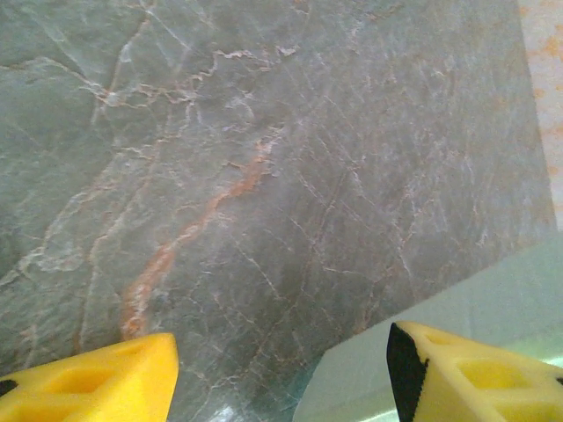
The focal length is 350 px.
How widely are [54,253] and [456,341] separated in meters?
0.10

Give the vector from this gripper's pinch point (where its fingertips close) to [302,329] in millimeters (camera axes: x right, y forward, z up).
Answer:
(9, 52, -15)

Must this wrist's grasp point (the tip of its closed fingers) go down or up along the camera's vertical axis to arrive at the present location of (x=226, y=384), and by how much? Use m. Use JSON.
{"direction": "down", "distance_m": 0.025}

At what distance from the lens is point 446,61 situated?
28.7 cm

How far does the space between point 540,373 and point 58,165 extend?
11.7 cm

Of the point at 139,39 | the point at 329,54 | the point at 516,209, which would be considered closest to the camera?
the point at 139,39

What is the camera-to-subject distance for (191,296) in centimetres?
11.3

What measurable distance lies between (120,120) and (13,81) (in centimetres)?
2.6

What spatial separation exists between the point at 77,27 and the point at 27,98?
0.03 metres

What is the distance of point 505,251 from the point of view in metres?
0.35

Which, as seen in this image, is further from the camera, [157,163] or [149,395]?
[157,163]

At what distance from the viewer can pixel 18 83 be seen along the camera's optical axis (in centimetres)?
8.6

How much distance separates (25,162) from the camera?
8.5 centimetres

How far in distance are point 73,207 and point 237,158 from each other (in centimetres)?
5.8

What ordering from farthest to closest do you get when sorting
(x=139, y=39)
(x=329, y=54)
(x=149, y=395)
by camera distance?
(x=329, y=54)
(x=139, y=39)
(x=149, y=395)

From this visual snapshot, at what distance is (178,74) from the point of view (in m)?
0.12

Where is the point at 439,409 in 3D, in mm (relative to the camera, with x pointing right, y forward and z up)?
(31, 65, -37)

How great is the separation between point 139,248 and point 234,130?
56mm

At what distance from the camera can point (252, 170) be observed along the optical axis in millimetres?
135

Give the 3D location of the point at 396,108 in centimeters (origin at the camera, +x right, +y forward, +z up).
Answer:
(7.6, 22.0, 6.6)

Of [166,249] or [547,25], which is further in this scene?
[547,25]

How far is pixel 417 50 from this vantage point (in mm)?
251

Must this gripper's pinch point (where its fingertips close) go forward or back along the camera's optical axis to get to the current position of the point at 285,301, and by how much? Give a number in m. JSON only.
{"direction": "forward", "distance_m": 0.047}

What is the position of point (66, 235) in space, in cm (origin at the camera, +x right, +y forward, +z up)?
(-5.5, 9.0, -0.6)

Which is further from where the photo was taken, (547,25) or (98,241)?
(547,25)

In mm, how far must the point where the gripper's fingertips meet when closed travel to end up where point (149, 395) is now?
35

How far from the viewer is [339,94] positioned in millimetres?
179
